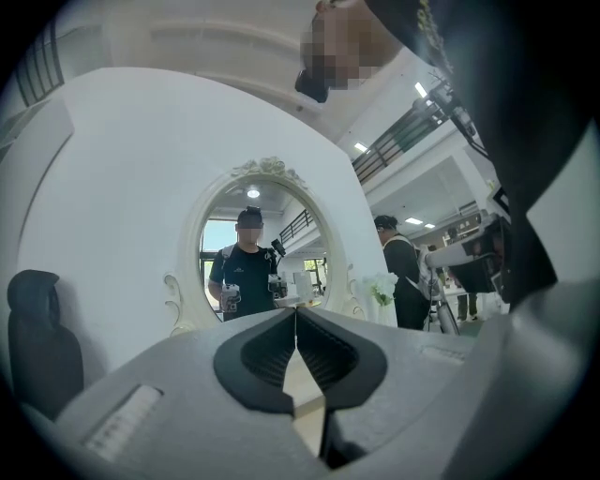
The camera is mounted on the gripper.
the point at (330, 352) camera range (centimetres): 7
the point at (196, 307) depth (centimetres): 29
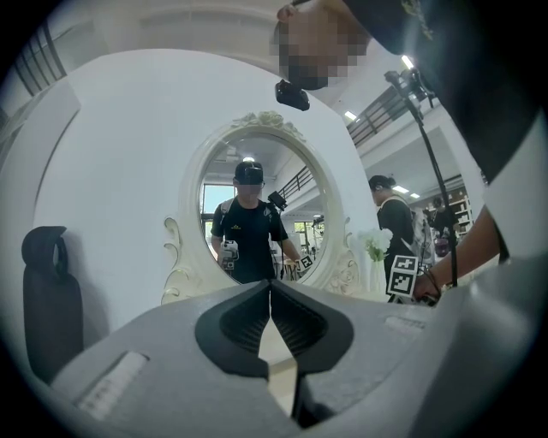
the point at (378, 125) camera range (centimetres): 208
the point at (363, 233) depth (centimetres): 48
